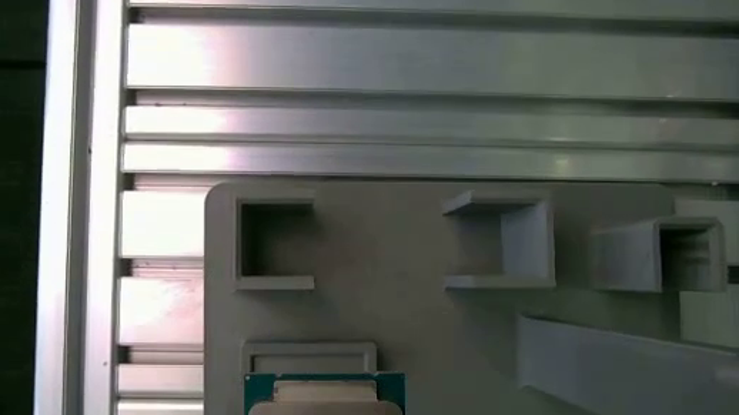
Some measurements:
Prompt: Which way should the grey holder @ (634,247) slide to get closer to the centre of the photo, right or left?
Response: left

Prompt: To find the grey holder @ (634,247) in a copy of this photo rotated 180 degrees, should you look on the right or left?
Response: left

